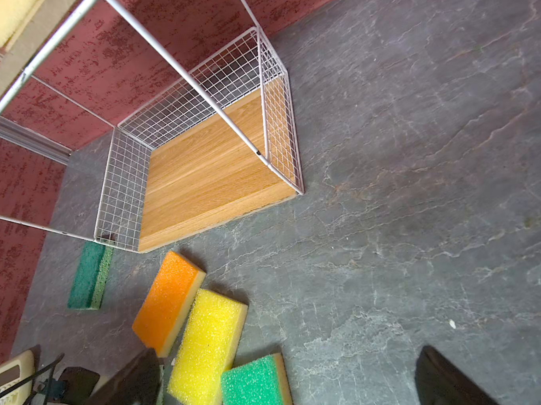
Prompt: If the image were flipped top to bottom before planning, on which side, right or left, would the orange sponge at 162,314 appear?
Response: left

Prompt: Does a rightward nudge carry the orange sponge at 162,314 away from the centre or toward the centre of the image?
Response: toward the centre

